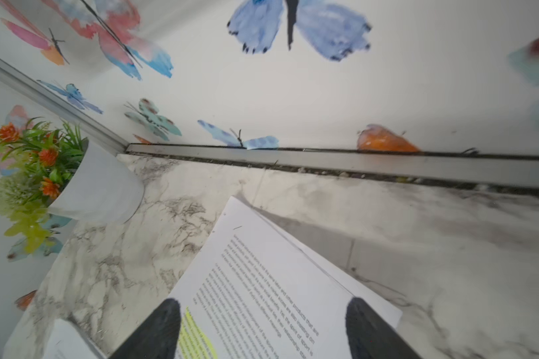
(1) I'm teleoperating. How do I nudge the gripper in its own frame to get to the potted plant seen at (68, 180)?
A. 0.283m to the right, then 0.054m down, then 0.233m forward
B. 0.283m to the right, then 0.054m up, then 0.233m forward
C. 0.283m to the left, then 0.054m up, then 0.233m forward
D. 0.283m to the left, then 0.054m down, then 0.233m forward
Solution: D
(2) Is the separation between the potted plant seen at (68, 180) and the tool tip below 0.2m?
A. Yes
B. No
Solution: B
